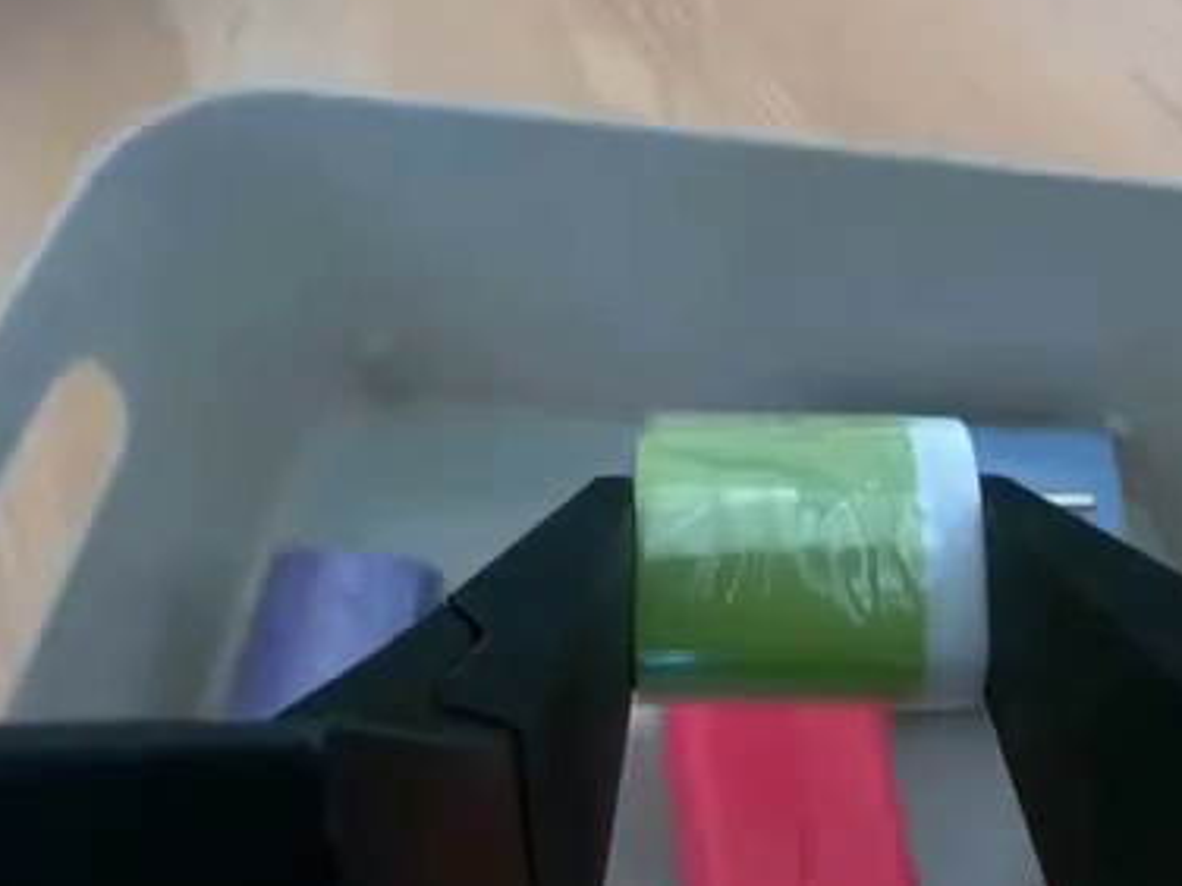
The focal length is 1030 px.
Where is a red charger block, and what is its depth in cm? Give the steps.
Location: (781, 777)
Opposite edges: (671, 802), (900, 802)
Size in pixels = 900 − 671 = 229 px
Real size ≈ 3.3 cm
Depth = focal length × real size ÷ size in pixels = 1030 × 3.3 ÷ 229 = 14.8 cm
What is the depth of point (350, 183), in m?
0.16
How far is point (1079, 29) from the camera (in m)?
0.30
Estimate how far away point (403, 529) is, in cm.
19.9
